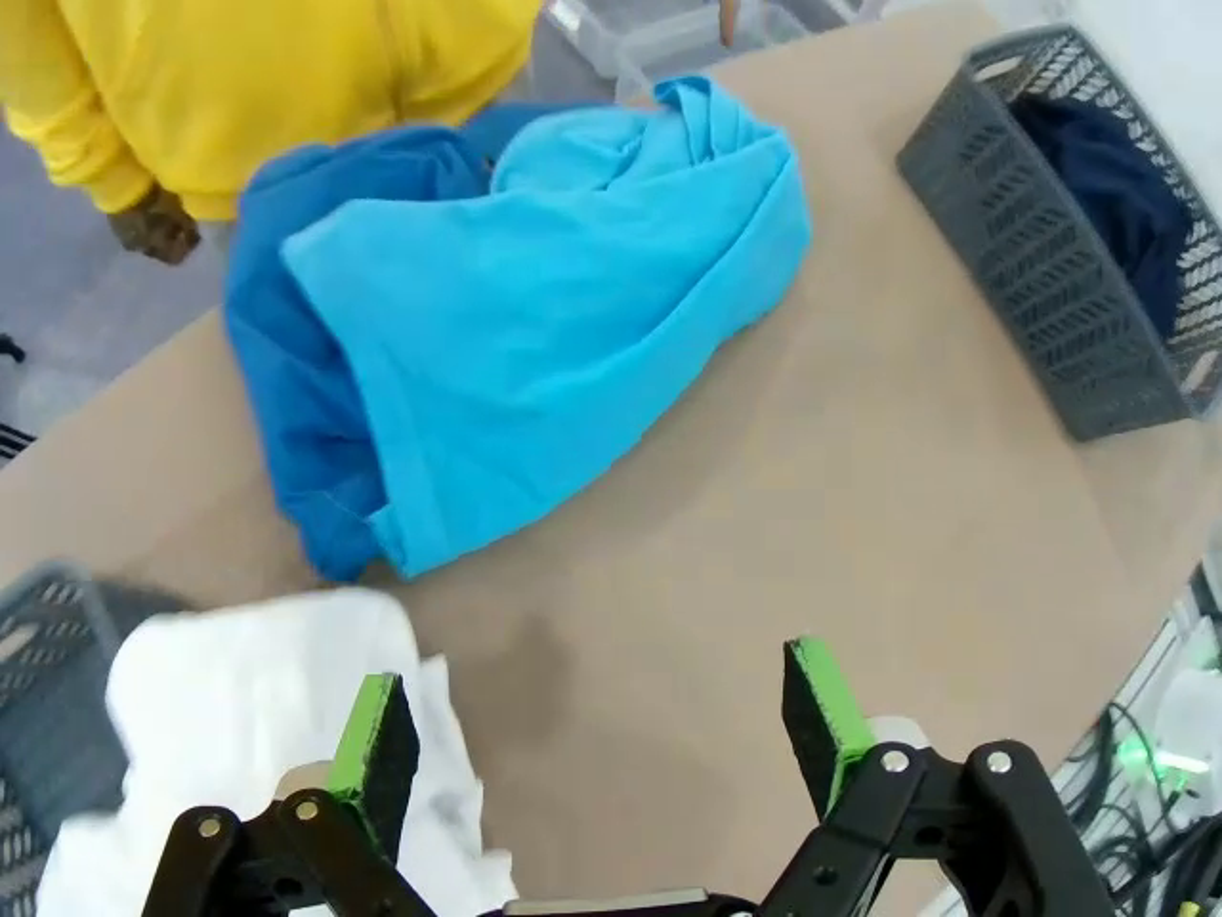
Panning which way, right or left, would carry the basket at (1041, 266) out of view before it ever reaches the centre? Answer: left
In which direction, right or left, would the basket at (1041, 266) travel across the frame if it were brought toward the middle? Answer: left
